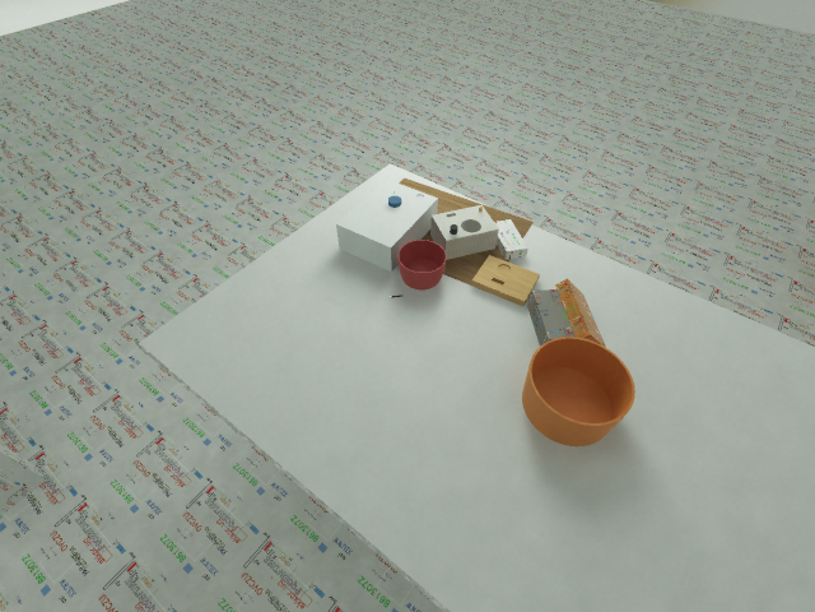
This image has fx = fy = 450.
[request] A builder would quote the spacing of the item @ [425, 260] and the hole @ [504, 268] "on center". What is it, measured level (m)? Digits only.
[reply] 0.183
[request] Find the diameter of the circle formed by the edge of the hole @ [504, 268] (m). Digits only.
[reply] 0.029
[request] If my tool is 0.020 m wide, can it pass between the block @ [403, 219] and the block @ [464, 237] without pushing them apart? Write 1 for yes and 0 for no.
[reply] 0
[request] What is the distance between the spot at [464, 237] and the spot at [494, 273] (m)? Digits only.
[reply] 0.104
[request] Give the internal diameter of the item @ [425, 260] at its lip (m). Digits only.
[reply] 0.099
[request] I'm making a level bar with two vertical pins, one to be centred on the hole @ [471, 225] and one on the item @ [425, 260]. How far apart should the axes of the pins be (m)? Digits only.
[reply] 0.151
